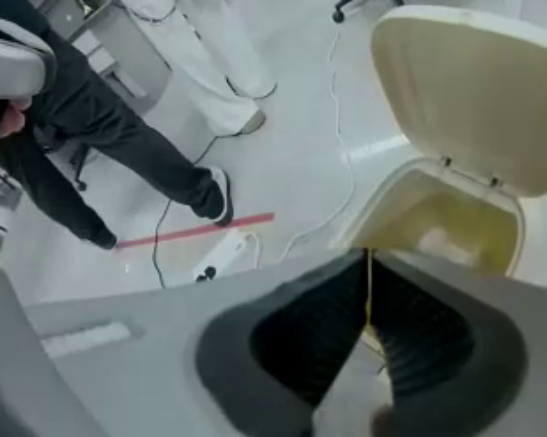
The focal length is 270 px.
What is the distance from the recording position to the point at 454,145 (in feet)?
0.749

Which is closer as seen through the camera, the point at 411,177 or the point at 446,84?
the point at 446,84

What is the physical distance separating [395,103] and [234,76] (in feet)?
3.285

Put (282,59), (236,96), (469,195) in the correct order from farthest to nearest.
(282,59) > (236,96) > (469,195)

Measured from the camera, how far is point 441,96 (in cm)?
16.3

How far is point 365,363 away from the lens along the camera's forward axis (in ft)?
1.988

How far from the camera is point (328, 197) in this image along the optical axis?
834 millimetres

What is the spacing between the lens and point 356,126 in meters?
0.862

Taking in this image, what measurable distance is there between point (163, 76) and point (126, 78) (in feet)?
0.941

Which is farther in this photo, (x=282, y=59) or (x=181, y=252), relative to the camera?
(x=282, y=59)

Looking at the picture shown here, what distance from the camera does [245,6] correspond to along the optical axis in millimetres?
1941

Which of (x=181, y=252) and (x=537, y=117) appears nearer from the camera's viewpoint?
(x=537, y=117)

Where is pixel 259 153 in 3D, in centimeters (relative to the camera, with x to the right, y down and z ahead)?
(-6.3, -25.2, 106.8)

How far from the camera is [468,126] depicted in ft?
0.572

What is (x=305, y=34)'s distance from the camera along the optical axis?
126.0cm

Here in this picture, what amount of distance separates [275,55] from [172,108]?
0.740 m

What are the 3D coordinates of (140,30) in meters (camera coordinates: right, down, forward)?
(-1.045, -1.194, 1.604)

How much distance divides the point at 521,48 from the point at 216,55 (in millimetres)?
1108

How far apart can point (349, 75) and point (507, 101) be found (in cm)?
101.4

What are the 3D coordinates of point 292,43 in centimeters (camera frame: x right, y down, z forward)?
(5.6, -95.5, 128.2)

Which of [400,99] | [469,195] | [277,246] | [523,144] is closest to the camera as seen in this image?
[523,144]

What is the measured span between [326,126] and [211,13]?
613mm

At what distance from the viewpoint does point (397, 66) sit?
0.550ft
